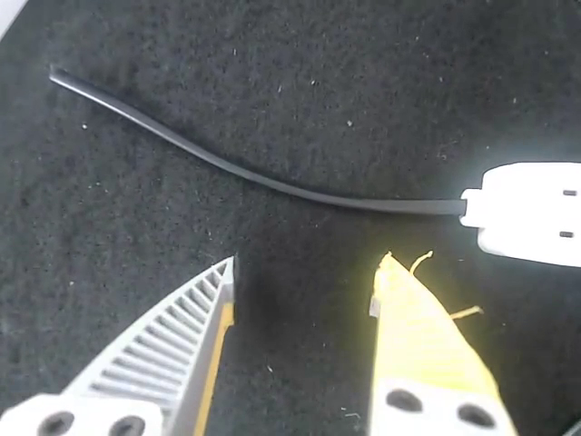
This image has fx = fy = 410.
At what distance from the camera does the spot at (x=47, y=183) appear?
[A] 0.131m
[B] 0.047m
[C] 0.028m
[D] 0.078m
[A] 0.131m
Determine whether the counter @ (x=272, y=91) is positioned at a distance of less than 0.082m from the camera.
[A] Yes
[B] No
[B] No
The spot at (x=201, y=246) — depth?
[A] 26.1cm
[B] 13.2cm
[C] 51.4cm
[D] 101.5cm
[B] 13.2cm
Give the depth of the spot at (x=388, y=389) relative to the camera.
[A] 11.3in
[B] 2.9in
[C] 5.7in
[B] 2.9in
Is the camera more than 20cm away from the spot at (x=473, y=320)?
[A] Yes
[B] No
[B] No
